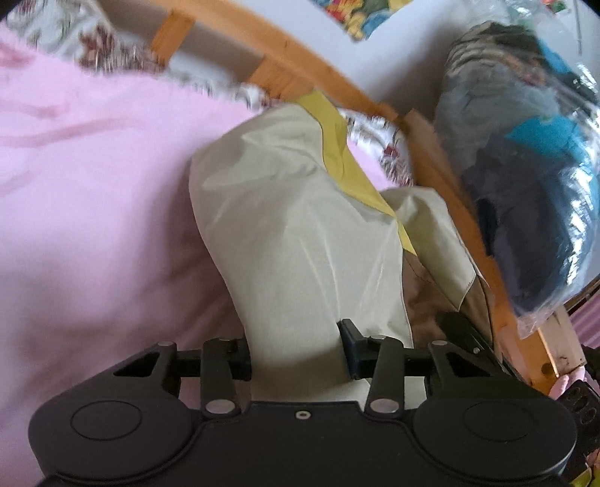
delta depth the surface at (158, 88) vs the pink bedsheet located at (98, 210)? 11.3 cm
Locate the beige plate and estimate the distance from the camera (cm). not in frame
